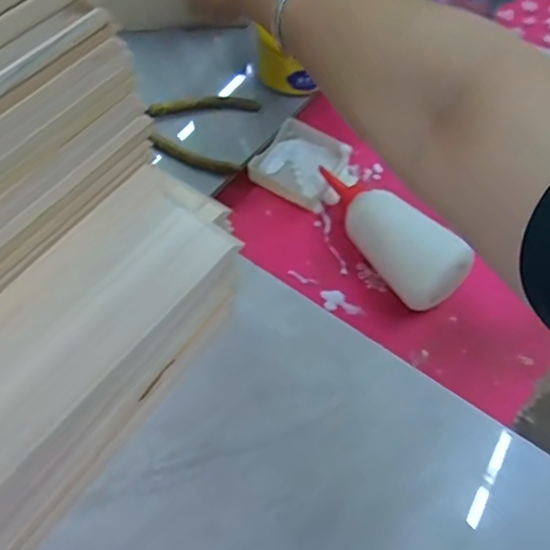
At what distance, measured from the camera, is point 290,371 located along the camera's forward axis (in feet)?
1.267

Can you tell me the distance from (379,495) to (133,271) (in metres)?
0.214

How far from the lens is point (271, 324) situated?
1.311ft

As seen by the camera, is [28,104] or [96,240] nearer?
[28,104]

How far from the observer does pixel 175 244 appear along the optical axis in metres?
0.288

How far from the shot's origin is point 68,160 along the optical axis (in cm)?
26.5

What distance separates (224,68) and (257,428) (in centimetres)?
36.1

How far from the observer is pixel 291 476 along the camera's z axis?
362mm

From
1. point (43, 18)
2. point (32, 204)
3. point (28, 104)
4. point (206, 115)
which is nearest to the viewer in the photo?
point (43, 18)

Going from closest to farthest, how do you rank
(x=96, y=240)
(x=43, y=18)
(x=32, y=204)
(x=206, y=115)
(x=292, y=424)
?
(x=43, y=18)
(x=32, y=204)
(x=96, y=240)
(x=292, y=424)
(x=206, y=115)

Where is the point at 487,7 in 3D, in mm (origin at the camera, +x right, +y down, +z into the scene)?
(204, -258, 528)

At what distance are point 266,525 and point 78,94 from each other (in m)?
0.274

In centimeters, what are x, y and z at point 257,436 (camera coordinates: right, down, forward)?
(-1.2, 10.8, 36.9)

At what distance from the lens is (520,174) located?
227mm

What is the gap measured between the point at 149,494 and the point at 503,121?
11.47 inches

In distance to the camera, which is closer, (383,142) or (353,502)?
(383,142)

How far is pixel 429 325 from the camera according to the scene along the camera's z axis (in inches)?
16.92

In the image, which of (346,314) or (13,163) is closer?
(13,163)

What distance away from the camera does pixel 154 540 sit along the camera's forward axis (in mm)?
334

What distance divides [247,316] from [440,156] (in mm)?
197

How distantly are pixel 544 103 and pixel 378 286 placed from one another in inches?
10.02

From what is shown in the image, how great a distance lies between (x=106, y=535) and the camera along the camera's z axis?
13.06 inches

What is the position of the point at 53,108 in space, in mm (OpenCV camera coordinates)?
(-97, -73, 241)
